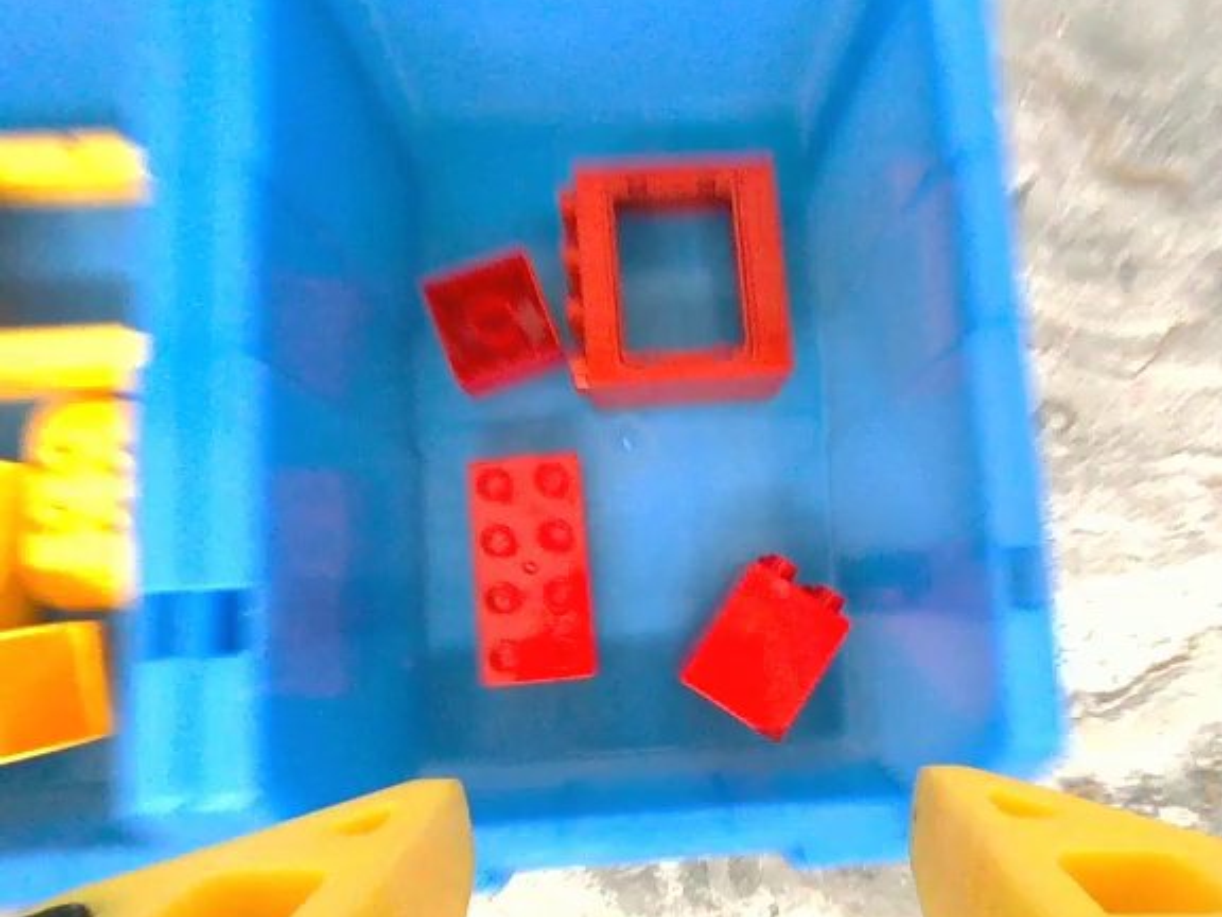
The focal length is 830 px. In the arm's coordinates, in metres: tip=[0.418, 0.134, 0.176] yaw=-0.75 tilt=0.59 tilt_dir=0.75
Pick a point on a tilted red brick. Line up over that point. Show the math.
Tilted red brick: pixel (762, 646)
Spot straight below the gripper: (663, 692)
Gap right in the picture ≈ 0.025 m
Gap up in the picture ≈ 0.014 m
Picture right, in the arm's axes = (cos(yaw), sin(yaw)) = (cos(-0.75), sin(-0.75)) = (0.732, -0.682)
Picture up, in the arm's axes = (-sin(yaw), cos(yaw)) = (0.682, 0.732)
Move = gap right × picture right + gap up × picture up = 0.025 × (0.732, -0.682) + 0.014 × (0.682, 0.732) = (0.028, -0.007) m
Goal = tip + move = (0.418, 0.134) + (0.028, -0.007) = (0.446, 0.127) m
Distance to move = √(0.028² + (-0.007)²) = 0.029 m
Already lined up (within 0.02 m)? 0.029 ≥ 0.02, so no
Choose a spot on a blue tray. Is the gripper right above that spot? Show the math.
Blue tray: pixel (966, 308)
Spot straight below the gripper: (663, 692)
Gap right in the picture ≈ 0.057 m
Gap up in the picture ≈ 0.080 m
Picture right, in the arm's axes = (cos(yaw), sin(yaw)) = (cos(-0.75), sin(-0.75)) = (0.732, -0.682)
Picture up, in the arm's axes = (-sin(yaw), cos(yaw)) = (0.682, 0.732)
Move = gap right × picture right + gap up × picture up = 0.057 × (0.732, -0.682) + 0.080 × (0.682, 0.732) = (0.096, 0.020) m
Goal = tip + move = (0.418, 0.134) + (0.096, 0.020) = (0.514, 0.154) m
Distance to move = √(0.096² + 0.020²) = 0.098 m
Lined up (within 0.02 m)? 0.098 ≥ 0.02, so no
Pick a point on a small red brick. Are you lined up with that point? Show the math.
Small red brick: pixel (493, 319)
Spot straight below the gripper: (663, 692)
Gap right in the picture ≈ -0.049 m
Gap up in the picture ≈ 0.109 m
Picture right, in the arm's axes = (cos(yaw), sin(yaw)) = (cos(-0.75), sin(-0.75)) = (0.732, -0.682)
Picture up, in the arm's axes = (-sin(yaw), cos(yaw)) = (0.682, 0.732)
Move = gap right × picture right + gap up × picture up = -0.049 × (0.732, -0.682) + 0.109 × (0.682, 0.732) = (0.038, 0.113) m
Goal = tip + move = (0.418, 0.134) + (0.038, 0.113) = (0.456, 0.247) m
Distance to move = √(0.038² + 0.113²) = 0.119 m
Lined up (within 0.02 m)? 0.119 ≥ 0.02, so no
